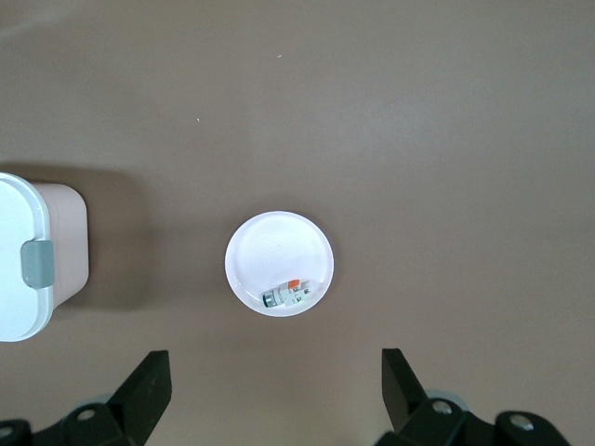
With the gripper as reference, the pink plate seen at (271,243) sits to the left.
